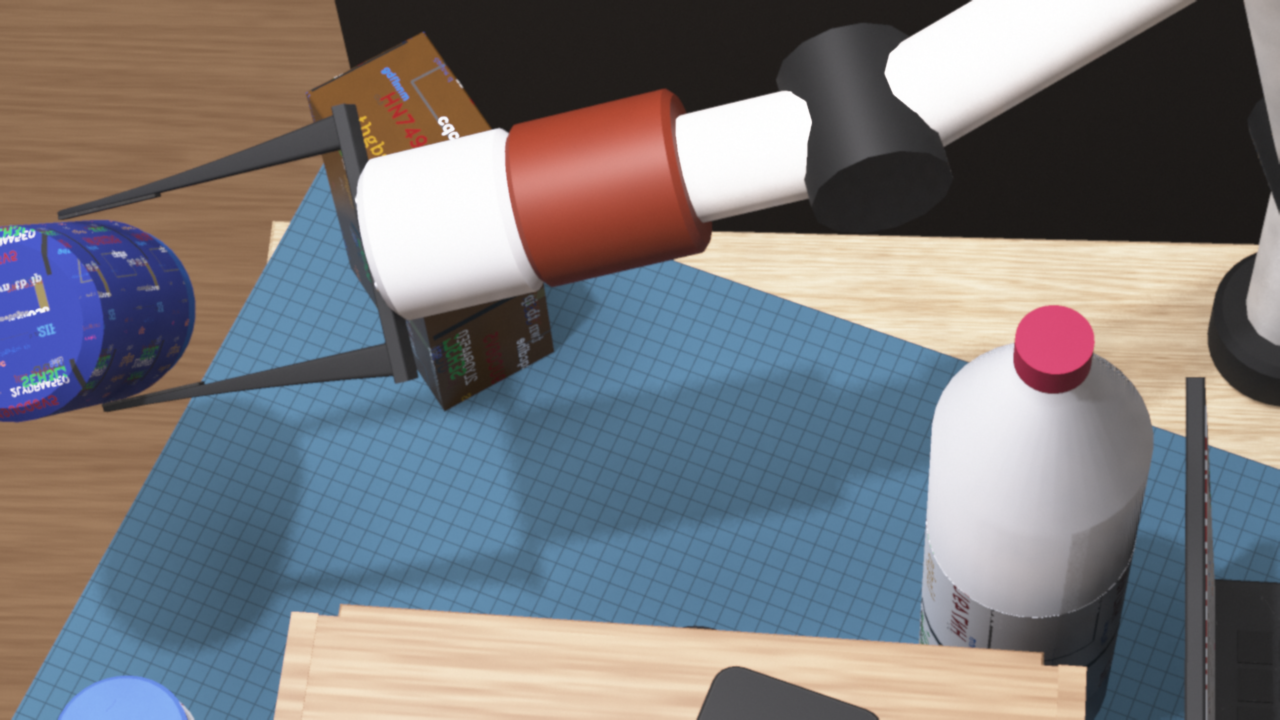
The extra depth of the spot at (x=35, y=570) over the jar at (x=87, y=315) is 1.18 m.
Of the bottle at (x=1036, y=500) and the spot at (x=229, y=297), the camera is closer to the bottle at (x=1036, y=500).
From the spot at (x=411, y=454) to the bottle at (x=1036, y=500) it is 0.40 m.
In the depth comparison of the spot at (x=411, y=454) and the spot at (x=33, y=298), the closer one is the spot at (x=33, y=298).
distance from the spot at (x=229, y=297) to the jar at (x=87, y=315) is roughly 1.30 m
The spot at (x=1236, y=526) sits 1.49 m from the camera.
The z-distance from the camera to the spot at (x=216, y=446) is 1.54 m.
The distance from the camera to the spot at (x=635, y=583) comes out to 1.50 m.
